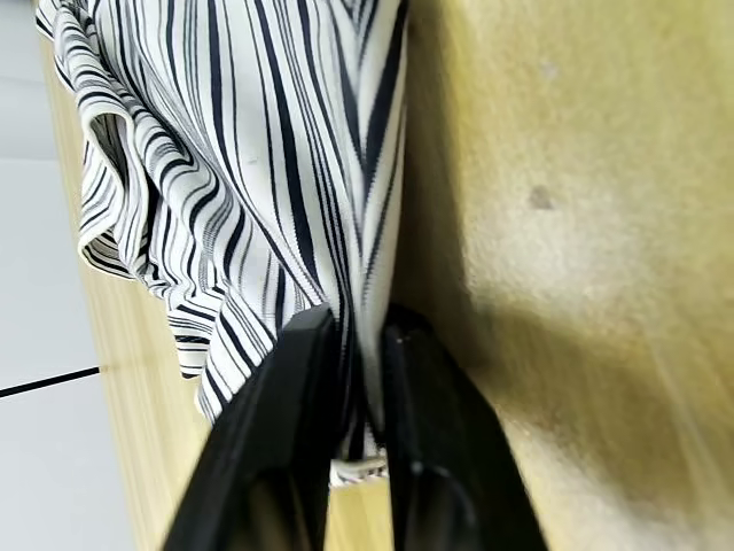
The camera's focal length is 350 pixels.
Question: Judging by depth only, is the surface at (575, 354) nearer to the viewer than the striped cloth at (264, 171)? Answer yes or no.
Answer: yes

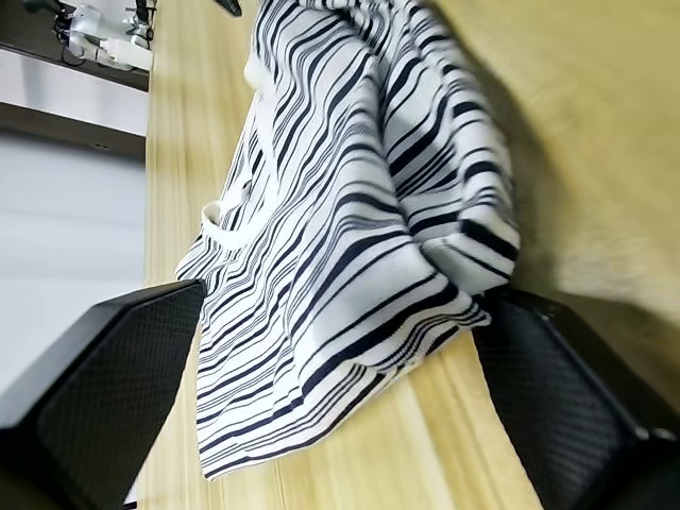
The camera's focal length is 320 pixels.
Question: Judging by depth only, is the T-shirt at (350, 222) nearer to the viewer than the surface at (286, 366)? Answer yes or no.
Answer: yes

